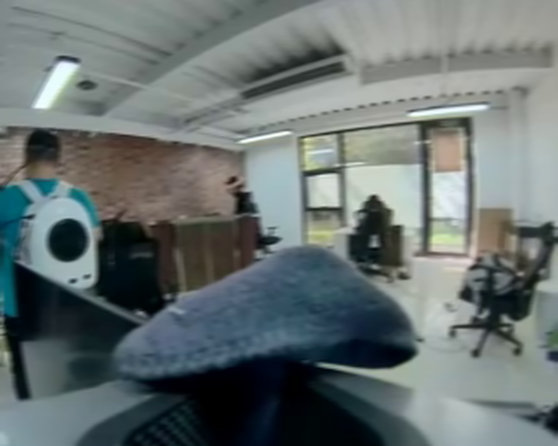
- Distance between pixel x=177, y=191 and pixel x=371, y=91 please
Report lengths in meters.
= 3.73
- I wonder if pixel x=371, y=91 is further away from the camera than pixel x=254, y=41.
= yes
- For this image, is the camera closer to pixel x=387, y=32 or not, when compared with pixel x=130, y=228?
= no
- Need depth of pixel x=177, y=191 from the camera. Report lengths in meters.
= 4.57
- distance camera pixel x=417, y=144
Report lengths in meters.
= 4.57
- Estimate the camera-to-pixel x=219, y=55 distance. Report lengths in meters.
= 2.61
